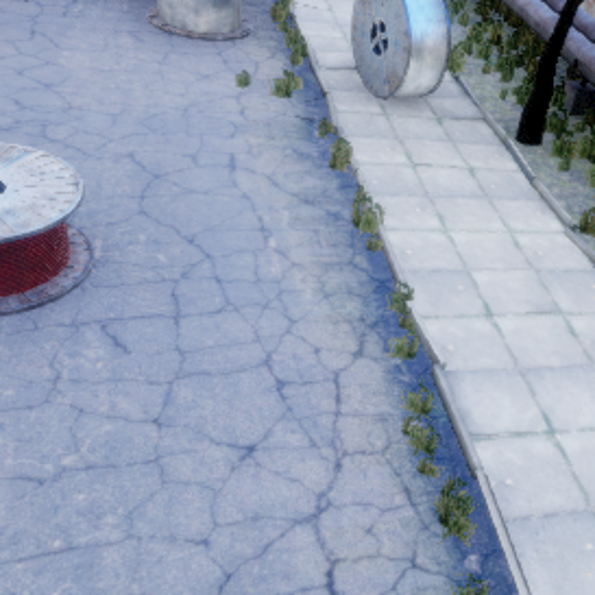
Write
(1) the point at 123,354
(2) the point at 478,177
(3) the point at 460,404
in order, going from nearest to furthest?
(3) the point at 460,404
(1) the point at 123,354
(2) the point at 478,177

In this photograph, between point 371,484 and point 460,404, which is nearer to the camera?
point 371,484

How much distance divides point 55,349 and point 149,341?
0.86 meters

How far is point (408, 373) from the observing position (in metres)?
7.51

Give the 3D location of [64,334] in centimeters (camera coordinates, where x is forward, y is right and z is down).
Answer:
(774, -227, 43)

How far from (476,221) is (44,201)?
224 inches

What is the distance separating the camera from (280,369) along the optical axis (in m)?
7.47

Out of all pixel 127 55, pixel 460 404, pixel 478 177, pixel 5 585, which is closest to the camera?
pixel 5 585

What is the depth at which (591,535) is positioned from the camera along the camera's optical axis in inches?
229

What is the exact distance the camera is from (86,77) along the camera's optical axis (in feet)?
42.9

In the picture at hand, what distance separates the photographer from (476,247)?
9750mm

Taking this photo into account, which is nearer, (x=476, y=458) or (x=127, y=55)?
(x=476, y=458)

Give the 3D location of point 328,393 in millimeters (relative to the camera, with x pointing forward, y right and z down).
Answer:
(7205, 346, 1002)

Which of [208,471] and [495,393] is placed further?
[495,393]

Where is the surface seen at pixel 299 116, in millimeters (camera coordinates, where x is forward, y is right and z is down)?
(12669, 158, -3056)

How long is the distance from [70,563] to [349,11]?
15.8 meters

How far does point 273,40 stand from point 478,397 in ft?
35.8

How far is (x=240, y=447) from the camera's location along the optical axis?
21.6 feet

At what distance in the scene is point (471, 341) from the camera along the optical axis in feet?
26.3

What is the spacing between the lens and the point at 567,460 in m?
6.55

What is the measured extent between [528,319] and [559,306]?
607mm

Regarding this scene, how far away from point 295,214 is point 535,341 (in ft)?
12.5

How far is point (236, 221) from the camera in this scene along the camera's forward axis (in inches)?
385
